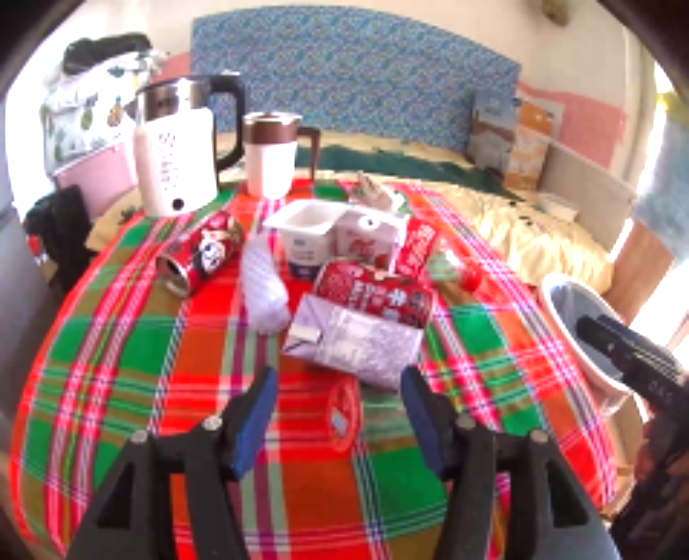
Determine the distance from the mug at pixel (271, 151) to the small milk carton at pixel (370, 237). 9.7 inches
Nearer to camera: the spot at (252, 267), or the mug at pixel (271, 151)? the spot at (252, 267)
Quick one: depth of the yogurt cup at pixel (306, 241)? 8.4 inches
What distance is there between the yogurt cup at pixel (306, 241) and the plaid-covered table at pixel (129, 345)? 7.0 inches
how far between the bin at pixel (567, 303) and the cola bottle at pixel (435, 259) 13.8 inches
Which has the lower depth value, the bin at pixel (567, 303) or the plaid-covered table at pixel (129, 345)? the plaid-covered table
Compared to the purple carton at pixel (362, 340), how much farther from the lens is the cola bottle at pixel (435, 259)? 4.0 inches
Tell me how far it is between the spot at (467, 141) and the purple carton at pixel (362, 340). 67.2 inches
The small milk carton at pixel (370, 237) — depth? 7.8 inches
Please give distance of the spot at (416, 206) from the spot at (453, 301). 9.5 inches
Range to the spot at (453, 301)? 9.9 inches
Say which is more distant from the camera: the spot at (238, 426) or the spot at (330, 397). the spot at (330, 397)
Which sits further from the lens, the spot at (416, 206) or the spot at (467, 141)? the spot at (467, 141)
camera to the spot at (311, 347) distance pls 5.4 inches
